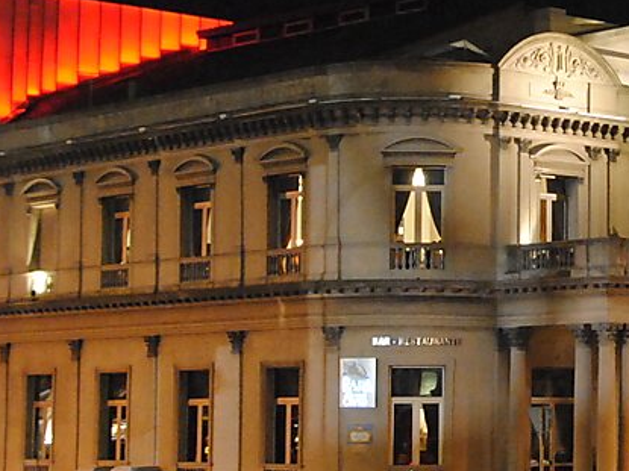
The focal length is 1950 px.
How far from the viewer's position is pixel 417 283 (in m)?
45.8

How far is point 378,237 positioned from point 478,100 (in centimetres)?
398

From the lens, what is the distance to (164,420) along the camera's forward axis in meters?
50.2

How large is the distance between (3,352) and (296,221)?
39.6ft

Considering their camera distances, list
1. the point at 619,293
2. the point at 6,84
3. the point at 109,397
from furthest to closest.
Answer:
the point at 6,84 → the point at 109,397 → the point at 619,293

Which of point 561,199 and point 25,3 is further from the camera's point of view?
point 25,3

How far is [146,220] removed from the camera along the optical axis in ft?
168

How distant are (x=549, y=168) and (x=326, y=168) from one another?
5502 mm

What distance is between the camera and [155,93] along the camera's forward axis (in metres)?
58.8

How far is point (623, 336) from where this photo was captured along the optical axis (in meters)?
44.9

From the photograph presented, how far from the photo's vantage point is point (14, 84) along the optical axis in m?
65.2

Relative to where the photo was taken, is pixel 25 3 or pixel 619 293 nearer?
pixel 619 293

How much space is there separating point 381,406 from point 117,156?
11093 mm

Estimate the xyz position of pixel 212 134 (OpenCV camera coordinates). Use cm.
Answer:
(-251, -253, 4911)

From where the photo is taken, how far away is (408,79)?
45.6 meters

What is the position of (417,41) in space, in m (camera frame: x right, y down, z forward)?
(2.76, -5.23, 52.54)

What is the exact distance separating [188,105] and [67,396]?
30.1ft

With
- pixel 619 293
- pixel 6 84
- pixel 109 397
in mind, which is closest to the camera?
pixel 619 293

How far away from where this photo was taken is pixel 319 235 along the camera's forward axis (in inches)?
1826

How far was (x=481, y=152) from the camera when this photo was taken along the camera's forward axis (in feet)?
152

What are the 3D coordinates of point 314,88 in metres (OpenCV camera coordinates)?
(0.00, -3.48, 46.35)

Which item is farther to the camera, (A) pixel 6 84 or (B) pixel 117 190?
(A) pixel 6 84

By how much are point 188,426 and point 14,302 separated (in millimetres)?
7689
